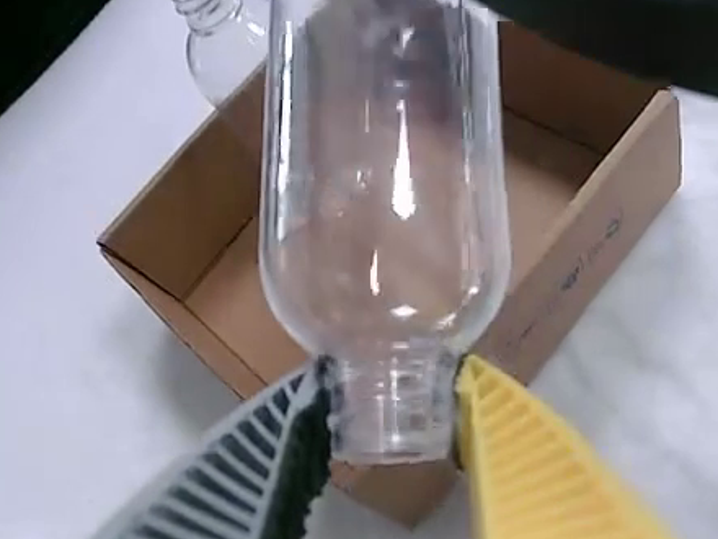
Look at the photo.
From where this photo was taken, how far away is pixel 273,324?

Approx. 0.320m.

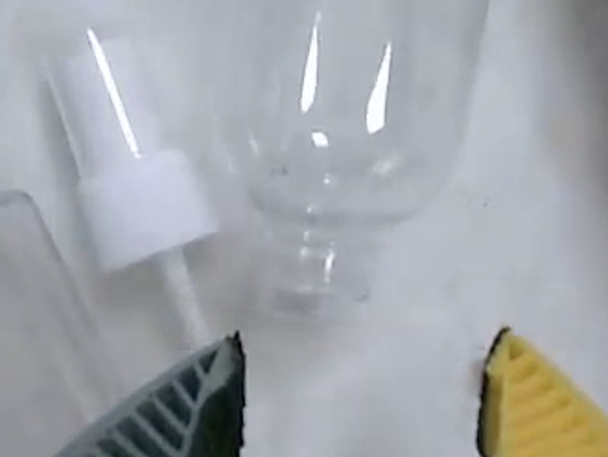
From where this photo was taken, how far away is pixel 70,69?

Approx. 0.179m.

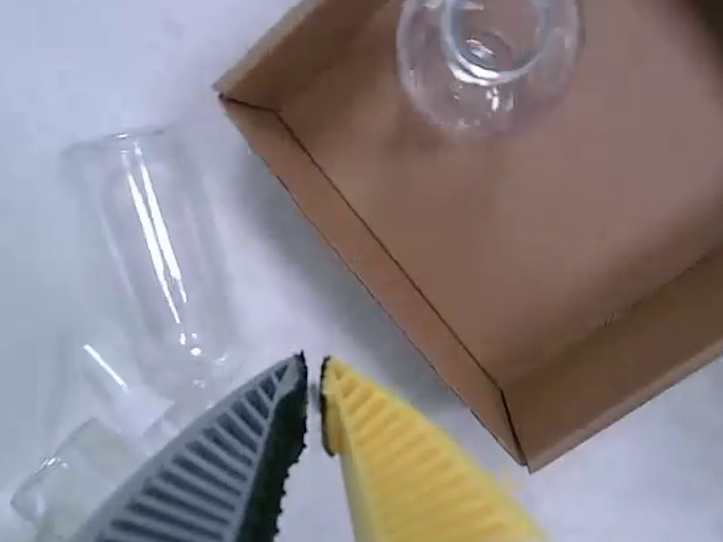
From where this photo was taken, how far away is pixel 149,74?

Approx. 0.237m.

